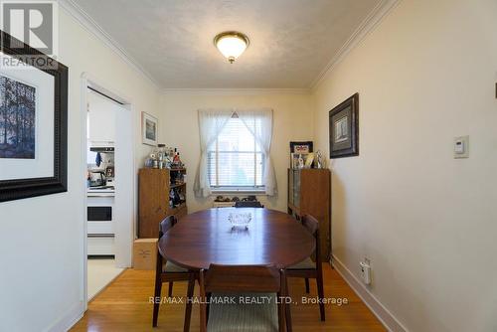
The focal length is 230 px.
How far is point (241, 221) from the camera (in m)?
2.027
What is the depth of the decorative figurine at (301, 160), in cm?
348.2
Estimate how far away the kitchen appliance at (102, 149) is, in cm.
355.1
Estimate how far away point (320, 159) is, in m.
3.399
